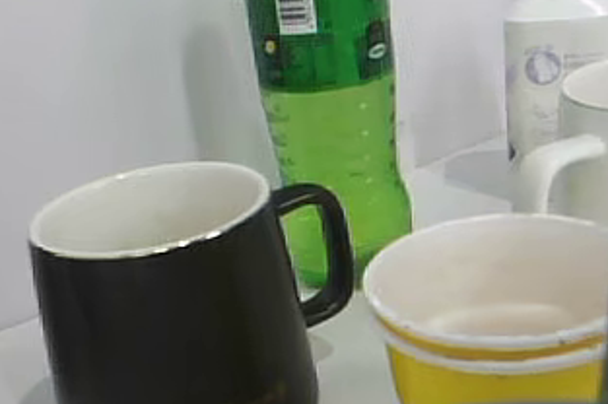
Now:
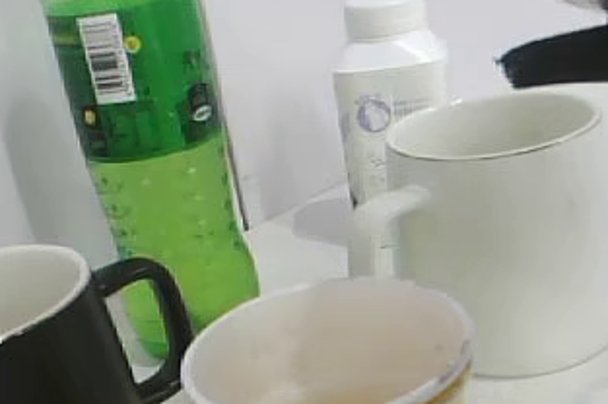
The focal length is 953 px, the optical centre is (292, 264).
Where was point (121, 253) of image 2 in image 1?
[286, 181]
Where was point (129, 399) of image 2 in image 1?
[294, 314]
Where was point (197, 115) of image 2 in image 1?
[372, 52]
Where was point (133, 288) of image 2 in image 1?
[302, 212]
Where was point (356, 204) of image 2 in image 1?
[514, 156]
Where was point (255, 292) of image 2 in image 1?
[409, 232]
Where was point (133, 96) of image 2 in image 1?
[314, 28]
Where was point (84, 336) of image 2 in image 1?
[260, 250]
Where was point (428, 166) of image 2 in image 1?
[605, 115]
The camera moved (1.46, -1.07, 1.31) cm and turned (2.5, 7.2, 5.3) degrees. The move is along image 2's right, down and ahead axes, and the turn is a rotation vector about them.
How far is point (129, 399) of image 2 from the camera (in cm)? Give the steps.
In image 1: (294, 314)
Lens distortion: small
With the camera's turn undone = (294, 314) rotated by (-2.5, -7.2, -5.3) degrees = (180, 362)
Shift in x = 180 - 129 = 51 px
Pixels from centre = 180 - 292 = -112 px
Depth = (focal length * move right - pixels from centre * move ahead) / shift = (953 * 1.46 - (-112) * 1.31) / 51 = (1391.38 - (-146.72)) / 51 = 1538.1 / 51 = 30.2 cm
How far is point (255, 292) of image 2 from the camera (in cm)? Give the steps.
In image 1: (409, 232)
Lens distortion: small
With the camera's turn undone = (409, 232) rotated by (-2.5, -7.2, -5.3) degrees = (287, 269)
Shift in x = 287 - 255 = 32 px
Pixels from centre = 287 - 292 = -5 px
Depth = (focal length * move right - pixels from centre * move ahead) / shift = (953 * 1.46 - (-5) * 1.31) / 32 = (1391.38 - (-6.55)) / 32 = 1397.93 / 32 = 43.7 cm
